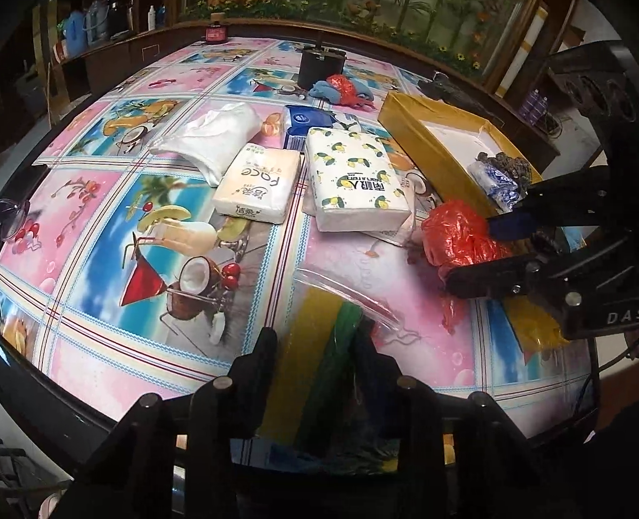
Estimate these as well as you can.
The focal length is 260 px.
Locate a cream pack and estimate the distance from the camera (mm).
(257, 186), 154mm
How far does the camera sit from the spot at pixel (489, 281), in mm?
about 102mm
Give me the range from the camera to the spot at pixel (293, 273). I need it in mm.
about 151mm
